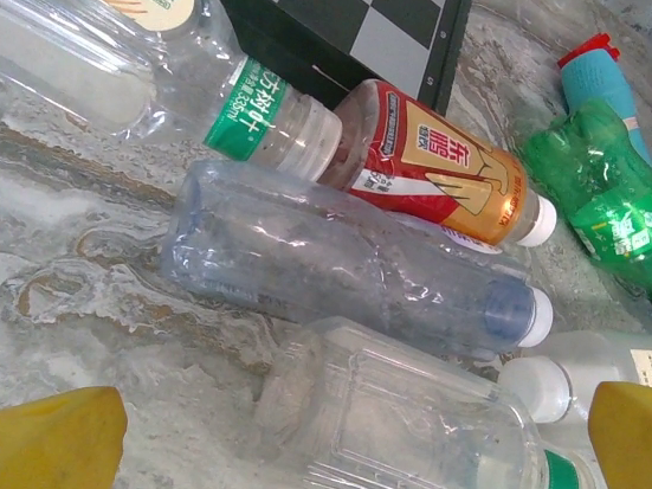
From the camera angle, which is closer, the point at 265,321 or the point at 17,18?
the point at 17,18

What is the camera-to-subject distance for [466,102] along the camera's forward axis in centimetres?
31.6

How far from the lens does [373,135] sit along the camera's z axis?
0.19 metres

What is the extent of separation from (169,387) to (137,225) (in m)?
0.07

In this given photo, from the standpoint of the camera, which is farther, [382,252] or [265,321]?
[265,321]

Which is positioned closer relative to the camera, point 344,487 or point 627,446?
point 627,446

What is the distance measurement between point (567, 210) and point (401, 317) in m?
0.20

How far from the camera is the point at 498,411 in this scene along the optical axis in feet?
0.57

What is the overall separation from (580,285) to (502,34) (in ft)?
0.69

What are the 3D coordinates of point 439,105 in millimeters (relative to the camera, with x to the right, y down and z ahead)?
(58, -71, 234)

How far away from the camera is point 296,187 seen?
0.17 m

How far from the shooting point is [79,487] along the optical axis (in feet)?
0.27

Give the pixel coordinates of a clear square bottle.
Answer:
(413,425)

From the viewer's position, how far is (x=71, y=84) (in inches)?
6.38

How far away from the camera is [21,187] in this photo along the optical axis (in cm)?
17.5

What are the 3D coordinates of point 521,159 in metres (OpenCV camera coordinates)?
(0.140, -0.061, 0.324)

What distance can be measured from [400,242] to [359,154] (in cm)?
4.0

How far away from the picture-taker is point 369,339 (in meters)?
0.16
